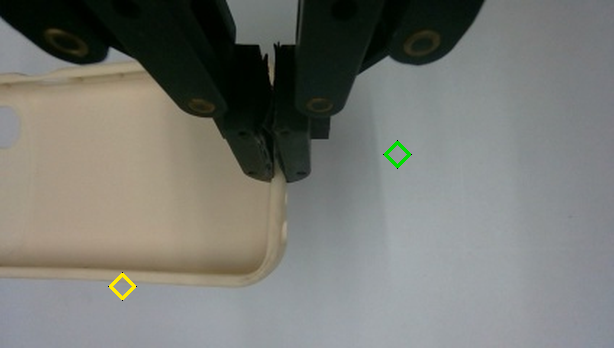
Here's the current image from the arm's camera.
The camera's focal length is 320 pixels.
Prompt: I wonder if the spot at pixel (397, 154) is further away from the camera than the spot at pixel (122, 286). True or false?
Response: false

